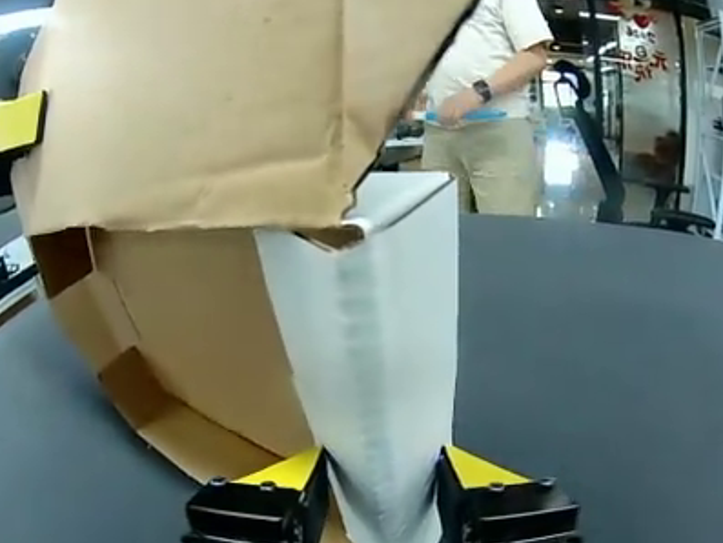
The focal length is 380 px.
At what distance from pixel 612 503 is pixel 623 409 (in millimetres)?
64

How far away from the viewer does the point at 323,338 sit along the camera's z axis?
6.9cm

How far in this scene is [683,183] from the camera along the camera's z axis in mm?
2118

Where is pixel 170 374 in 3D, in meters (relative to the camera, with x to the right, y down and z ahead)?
(-0.111, 0.056, 0.196)

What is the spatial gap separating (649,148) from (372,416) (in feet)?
12.142

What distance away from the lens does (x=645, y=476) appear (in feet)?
0.397

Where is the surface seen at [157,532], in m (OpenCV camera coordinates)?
(-0.101, 0.119, 0.132)

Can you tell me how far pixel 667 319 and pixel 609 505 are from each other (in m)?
0.185

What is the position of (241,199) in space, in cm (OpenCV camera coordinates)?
(-1.9, -1.1, 5.7)

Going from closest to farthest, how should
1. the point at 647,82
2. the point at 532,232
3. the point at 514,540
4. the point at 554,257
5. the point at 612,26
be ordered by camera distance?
the point at 514,540 < the point at 554,257 < the point at 532,232 < the point at 612,26 < the point at 647,82

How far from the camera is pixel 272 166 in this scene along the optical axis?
5.3 cm

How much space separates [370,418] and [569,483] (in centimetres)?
12.5

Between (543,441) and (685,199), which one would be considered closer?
(543,441)

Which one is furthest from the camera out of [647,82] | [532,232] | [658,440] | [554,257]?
[647,82]

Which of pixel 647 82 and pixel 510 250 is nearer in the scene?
pixel 510 250

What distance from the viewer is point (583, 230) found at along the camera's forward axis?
0.416m

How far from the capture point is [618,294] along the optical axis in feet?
0.892

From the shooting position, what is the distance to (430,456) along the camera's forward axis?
92 millimetres

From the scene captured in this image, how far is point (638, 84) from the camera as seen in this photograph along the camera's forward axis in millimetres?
2398

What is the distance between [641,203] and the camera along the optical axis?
2412mm

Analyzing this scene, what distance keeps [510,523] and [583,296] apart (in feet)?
0.871

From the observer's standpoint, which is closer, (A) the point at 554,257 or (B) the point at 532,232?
(A) the point at 554,257

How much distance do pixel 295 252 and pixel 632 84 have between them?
3.790m
